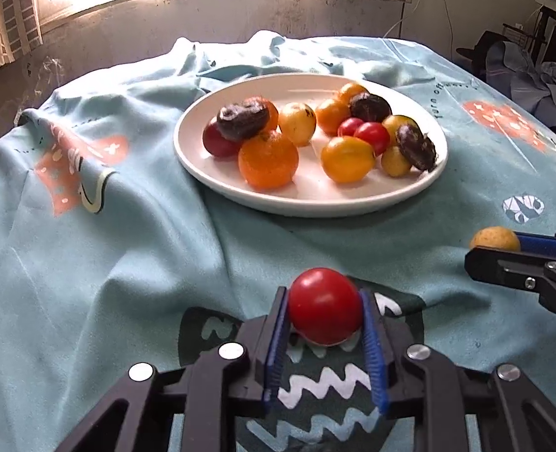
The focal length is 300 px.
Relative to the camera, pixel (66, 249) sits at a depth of 20.0 cm.
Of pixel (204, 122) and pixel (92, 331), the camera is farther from pixel (204, 122).
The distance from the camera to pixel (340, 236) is 19.8 cm.
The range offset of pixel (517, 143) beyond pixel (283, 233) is 8.3 cm.
